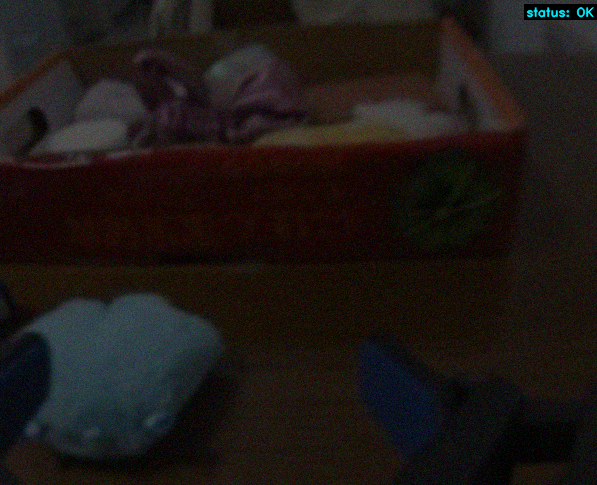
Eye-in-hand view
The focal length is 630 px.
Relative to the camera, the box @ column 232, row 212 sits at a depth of 31.5 cm.
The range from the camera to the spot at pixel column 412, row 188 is 30.1 cm.
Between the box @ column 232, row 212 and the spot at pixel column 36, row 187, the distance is 10.6 cm.
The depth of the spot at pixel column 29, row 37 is 280.5 cm.
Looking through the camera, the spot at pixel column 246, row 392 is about 25.9 cm away.
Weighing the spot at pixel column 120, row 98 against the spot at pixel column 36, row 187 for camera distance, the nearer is the spot at pixel column 36, row 187.
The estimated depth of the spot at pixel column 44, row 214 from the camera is 32.2 cm.
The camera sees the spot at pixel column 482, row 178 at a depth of 29.7 cm.
